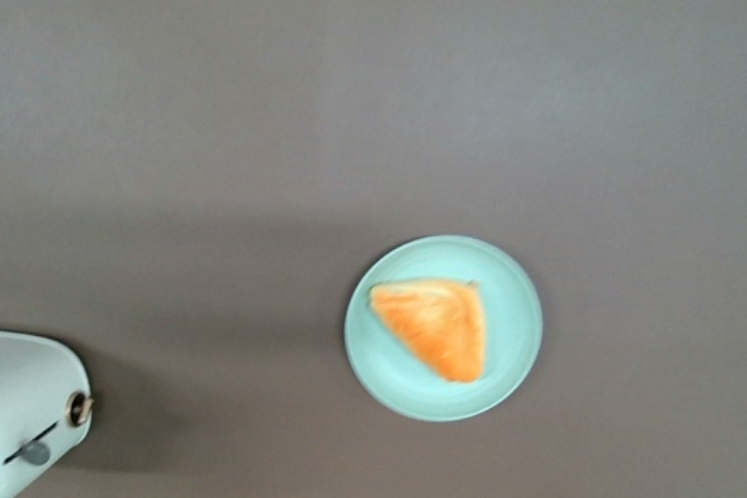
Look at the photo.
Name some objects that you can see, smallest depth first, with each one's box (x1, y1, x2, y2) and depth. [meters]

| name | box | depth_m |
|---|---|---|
| toasted bread slice | [370, 279, 487, 383] | 0.549 |
| light green plate | [345, 235, 543, 422] | 0.590 |

